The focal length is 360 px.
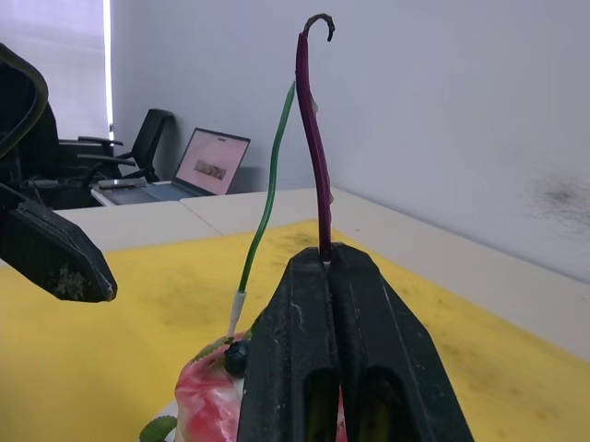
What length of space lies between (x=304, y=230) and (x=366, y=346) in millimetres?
458

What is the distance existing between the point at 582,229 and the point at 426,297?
0.320 meters

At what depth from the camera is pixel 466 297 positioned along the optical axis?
422mm

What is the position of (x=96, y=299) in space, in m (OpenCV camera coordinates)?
(-0.071, 0.029, 0.127)

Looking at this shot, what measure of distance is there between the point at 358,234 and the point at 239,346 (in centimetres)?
45.7

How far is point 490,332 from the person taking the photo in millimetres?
331

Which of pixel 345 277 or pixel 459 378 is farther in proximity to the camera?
pixel 459 378

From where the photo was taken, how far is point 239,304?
0.545 ft

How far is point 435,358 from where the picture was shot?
6.2 centimetres

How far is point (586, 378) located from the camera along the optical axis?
0.282 metres

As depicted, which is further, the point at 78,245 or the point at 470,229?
the point at 470,229

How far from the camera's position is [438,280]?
45.4 centimetres

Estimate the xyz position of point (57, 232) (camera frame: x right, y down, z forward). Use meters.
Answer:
(-0.085, 0.005, 0.128)

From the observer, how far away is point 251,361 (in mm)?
61

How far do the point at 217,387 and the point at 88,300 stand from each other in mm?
57

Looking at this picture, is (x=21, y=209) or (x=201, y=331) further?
(x=201, y=331)

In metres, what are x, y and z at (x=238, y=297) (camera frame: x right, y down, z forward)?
(-0.026, 0.036, 0.165)

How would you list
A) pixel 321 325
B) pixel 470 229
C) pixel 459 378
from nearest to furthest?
pixel 321 325
pixel 459 378
pixel 470 229

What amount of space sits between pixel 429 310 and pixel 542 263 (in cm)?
32.7

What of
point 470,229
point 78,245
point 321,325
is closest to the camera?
point 321,325

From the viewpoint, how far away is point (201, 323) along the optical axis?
0.946 ft

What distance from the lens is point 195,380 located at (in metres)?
0.142

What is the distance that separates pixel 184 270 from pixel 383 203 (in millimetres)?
516
